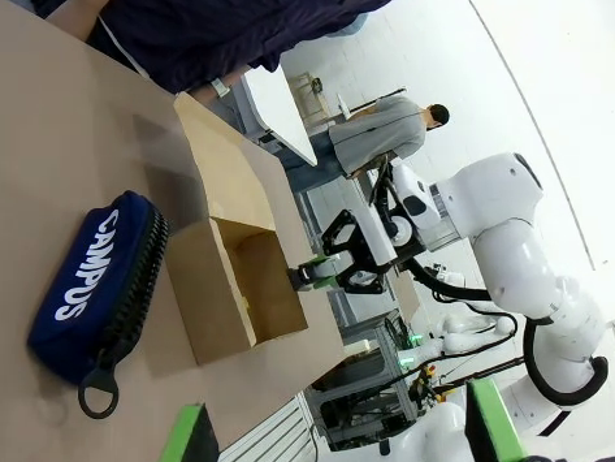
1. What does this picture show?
A white robot arm reaches toward an open cardboard box on a brown table beside a dark blue zippered pouch, with people in the background.
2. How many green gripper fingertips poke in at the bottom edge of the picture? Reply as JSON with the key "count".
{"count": 2}
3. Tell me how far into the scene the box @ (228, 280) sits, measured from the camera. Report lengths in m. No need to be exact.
0.60
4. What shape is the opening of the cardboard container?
The opening is rectangular.
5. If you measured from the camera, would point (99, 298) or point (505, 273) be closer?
point (99, 298)
